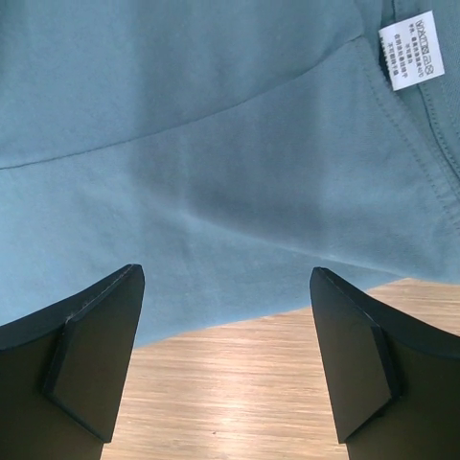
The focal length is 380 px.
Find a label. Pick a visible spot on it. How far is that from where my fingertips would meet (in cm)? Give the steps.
Where the fingertips would meet: pixel (224, 275), depth ≈ 14.9 cm
Label: pixel (409, 42), depth ≈ 15.8 cm
Ahead = object depth - fingertip depth = 15.8 - 14.9 = 0.9 cm
Right of the fingertips ≈ 7.8 cm
Down from the fingertips ≈ -9.7 cm
Distance = √(ahead² + right² + down²) = √(0.9² + 7.8² + (-9.7)²) = 12.5 cm
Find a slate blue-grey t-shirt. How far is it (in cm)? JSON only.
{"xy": [226, 146], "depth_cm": 18.1}
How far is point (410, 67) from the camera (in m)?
0.161
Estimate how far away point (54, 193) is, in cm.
19.8
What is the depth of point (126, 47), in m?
0.168
